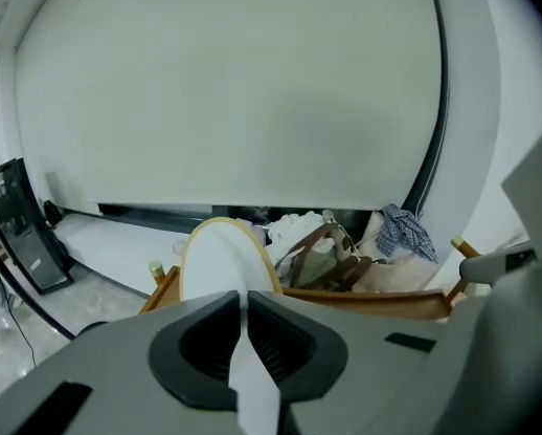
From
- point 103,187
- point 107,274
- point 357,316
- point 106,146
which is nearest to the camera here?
point 357,316

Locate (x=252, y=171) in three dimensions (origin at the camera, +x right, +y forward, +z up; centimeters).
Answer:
(-6.4, 55.4, 16.7)

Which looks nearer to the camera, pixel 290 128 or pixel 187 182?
pixel 290 128

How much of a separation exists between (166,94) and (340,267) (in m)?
0.810

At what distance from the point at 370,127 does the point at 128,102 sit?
2.997 feet

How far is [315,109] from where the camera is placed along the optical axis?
1.479ft

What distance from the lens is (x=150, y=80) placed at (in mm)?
347

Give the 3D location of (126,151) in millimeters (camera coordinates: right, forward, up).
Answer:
(-598, 462, 285)

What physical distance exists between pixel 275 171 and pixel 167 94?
0.479m

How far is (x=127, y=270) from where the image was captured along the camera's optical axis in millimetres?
643

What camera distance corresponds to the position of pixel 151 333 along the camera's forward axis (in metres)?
0.045

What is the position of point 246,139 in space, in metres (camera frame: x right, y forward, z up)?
(-0.077, 0.493, 0.262)

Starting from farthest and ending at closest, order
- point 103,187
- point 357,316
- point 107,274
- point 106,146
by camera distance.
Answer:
point 107,274
point 103,187
point 106,146
point 357,316

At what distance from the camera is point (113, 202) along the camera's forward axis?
0.575 m

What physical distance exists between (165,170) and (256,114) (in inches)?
16.02

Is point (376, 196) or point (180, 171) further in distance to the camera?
point (376, 196)

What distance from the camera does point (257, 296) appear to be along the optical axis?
0.097 metres

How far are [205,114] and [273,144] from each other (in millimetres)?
252

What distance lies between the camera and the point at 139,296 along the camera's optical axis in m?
0.745

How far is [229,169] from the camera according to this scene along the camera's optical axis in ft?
1.783

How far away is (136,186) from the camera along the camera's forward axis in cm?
54.3

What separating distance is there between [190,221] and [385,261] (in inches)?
35.17

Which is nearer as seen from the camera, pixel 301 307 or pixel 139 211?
pixel 301 307
